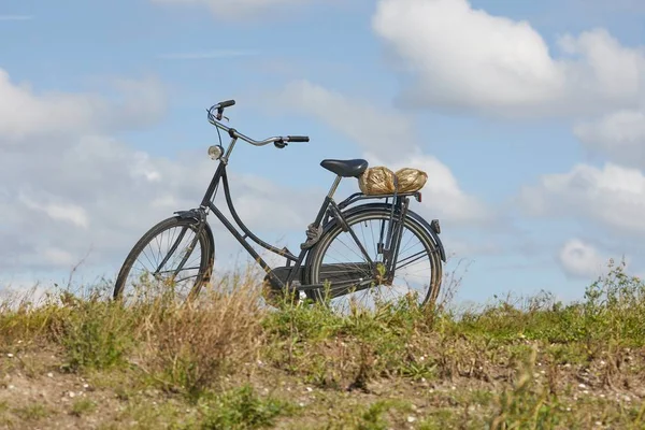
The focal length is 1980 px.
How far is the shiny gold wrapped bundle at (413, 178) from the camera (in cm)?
2023.4
